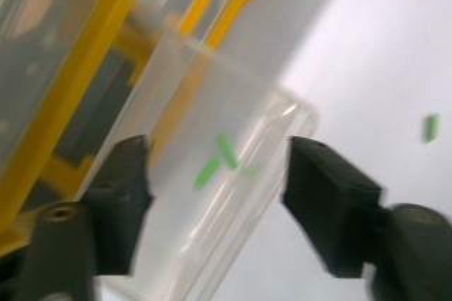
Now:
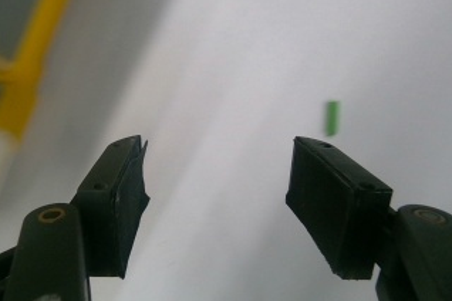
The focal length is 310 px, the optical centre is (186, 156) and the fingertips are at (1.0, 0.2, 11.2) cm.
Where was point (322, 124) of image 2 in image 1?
[422, 132]
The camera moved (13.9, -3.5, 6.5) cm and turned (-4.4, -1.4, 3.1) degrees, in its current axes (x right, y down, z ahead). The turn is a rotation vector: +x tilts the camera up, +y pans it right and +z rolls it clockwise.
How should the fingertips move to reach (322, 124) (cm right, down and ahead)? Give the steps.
In image 1: (422, 132)
Lens distortion: small
Corrected for the turn = (422, 132) rotated by (4.4, 1.4, -3.1) degrees = (434, 94)
Disparity in x = 434 - 322 = 112 px
Pixels from centre = 434 - 186 = 248 px
Depth = (focal length * move right - pixels from centre * move ahead) / disparity = (310 * 13.9 - 248 * 6.5) / 112 = (4309 - 1612) / 112 = 2697 / 112 = 24.1 cm
Right of the camera = (x - centre x) * depth / focal length = (322 - 186) * 24.1 / 310 = 10.6 cm
Down from the camera = (y - centre y) * depth / focal length = (124 - 156) * 24.1 / 310 = -2.5 cm
Offset = (right, down, depth) - fingertips = (10.6, -2.5, 24.1) - (1.0, 0.2, 11.2) = (9.6, -2.7, 12.9) cm
Between the fingers? no
